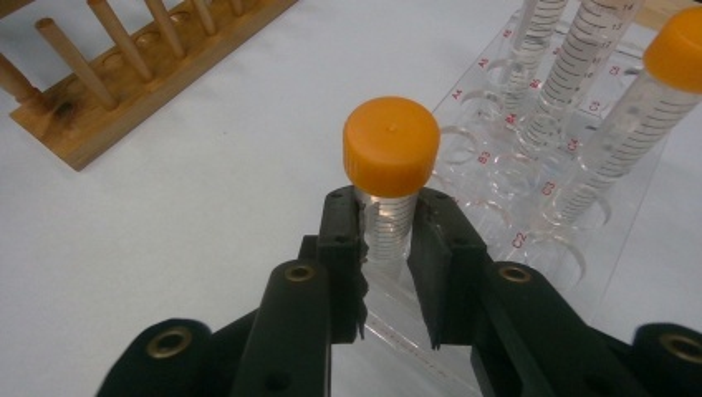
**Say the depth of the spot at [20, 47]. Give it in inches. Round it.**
Roughly 12 inches

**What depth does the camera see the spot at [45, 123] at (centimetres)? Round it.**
Roughly 23 centimetres

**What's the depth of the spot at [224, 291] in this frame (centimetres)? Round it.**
Roughly 18 centimetres

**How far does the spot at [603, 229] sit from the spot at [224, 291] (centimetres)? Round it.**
Roughly 20 centimetres

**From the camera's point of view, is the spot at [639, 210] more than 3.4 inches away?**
Yes

